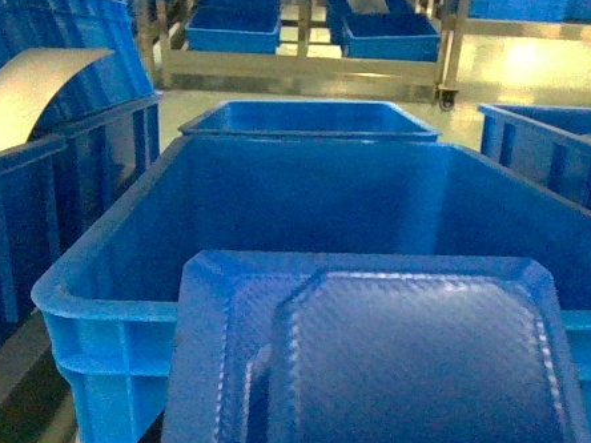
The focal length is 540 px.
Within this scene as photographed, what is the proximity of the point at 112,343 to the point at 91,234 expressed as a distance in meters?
0.097

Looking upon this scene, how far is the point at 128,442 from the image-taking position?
0.231 m

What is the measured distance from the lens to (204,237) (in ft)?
2.047

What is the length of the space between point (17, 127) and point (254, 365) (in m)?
0.544

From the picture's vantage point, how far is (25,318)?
1.689 feet

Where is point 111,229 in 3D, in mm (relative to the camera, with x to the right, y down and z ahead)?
(-102, 5, 298)

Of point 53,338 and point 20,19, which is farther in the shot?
point 20,19

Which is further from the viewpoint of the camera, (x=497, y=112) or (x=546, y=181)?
(x=497, y=112)

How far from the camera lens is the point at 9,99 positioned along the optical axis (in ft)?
1.811

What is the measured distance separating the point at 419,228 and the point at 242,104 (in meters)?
0.529

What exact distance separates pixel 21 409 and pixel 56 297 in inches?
9.00

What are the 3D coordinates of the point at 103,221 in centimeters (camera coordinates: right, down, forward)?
(-11.1, 0.0, 31.1)

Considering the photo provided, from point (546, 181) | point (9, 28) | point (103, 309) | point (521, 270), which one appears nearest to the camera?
point (521, 270)

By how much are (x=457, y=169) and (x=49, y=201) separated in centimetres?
43.3

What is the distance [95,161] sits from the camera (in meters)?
0.725

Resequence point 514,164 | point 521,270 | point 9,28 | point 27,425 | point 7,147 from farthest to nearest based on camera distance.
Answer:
1. point 514,164
2. point 9,28
3. point 7,147
4. point 27,425
5. point 521,270

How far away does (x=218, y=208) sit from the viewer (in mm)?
620

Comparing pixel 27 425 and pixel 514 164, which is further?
pixel 514 164

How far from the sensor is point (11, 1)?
61.2cm

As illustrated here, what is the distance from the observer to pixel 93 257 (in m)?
0.259

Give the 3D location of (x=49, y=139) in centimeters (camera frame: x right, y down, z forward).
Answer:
(-24.8, -8.3, 55.1)

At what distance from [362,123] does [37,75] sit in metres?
0.616

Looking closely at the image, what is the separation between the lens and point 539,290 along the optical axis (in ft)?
0.231
